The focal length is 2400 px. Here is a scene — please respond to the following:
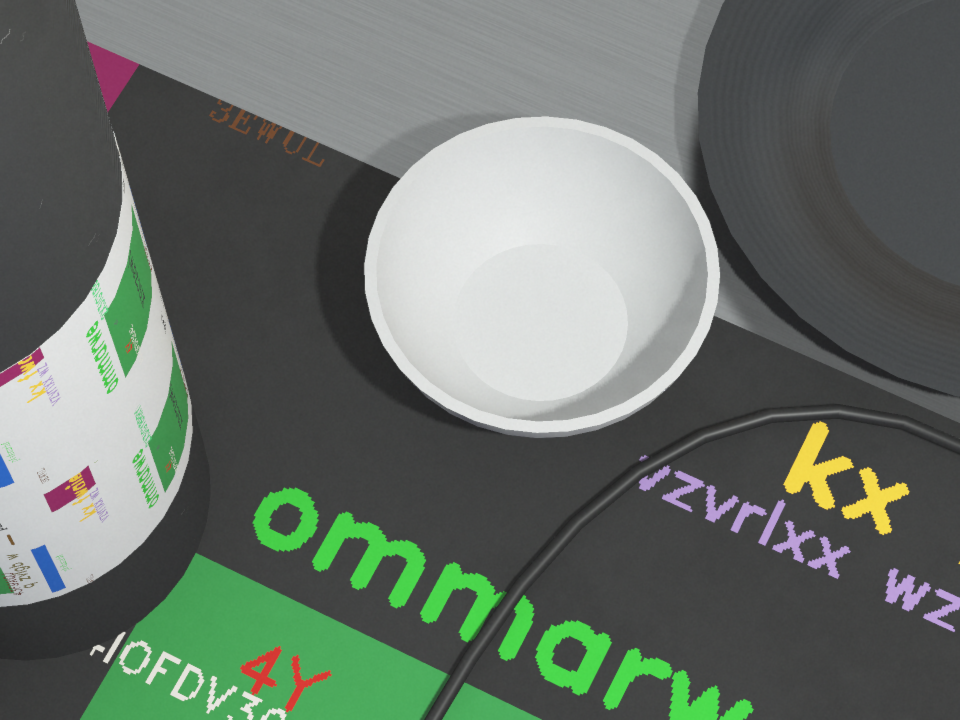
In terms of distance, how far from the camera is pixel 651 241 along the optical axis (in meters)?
0.627

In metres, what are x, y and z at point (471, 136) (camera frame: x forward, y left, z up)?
(0.619, 0.002, 0.058)

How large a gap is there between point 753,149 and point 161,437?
0.190 metres

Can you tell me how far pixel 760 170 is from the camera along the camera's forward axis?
2.094 feet

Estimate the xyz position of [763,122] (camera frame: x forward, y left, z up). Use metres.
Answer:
(0.645, -0.076, 0.064)

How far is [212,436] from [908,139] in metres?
0.204

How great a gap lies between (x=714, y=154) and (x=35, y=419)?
22.7 cm

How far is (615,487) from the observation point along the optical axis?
0.609 m

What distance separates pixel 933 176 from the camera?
2.121 feet

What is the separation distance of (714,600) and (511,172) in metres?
0.124

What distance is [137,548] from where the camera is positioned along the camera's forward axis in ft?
1.856

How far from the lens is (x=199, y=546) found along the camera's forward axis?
608 millimetres

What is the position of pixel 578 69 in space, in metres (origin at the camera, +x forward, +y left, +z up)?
(0.668, -0.027, 0.081)

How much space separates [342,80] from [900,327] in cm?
16.9

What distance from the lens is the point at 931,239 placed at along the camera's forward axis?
2.094 feet

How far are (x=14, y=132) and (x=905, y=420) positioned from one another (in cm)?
28.9

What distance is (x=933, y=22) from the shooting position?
66.7 centimetres

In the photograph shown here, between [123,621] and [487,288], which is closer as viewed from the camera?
[123,621]

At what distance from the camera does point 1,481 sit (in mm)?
496
